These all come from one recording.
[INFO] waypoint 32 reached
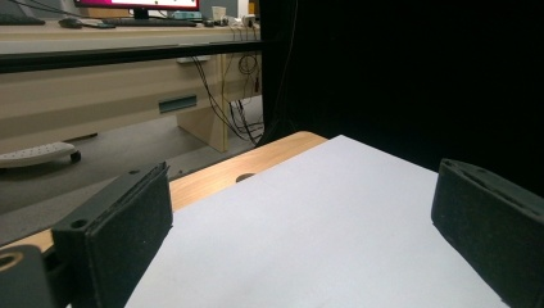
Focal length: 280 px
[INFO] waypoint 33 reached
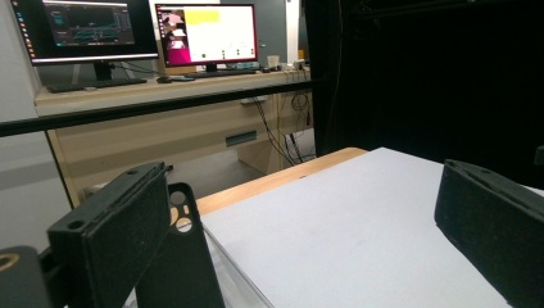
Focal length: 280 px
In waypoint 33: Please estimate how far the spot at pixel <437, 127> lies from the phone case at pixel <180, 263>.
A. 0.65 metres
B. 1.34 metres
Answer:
B.
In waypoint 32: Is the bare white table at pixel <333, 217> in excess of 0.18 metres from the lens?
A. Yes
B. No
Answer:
A.
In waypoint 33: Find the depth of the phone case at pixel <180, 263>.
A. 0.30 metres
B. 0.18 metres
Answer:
A.
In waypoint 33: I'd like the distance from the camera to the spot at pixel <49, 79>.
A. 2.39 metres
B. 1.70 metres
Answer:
B.
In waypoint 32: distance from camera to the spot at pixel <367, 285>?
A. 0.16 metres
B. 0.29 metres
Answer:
B.
